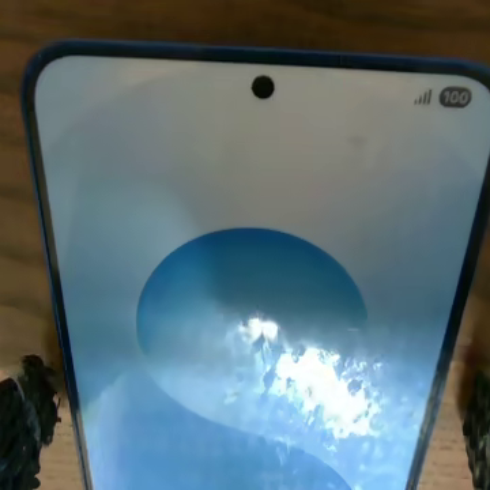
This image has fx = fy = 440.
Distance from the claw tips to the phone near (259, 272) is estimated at 34 millimetres.
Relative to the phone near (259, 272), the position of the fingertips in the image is lower.
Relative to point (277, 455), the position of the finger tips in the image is higher.
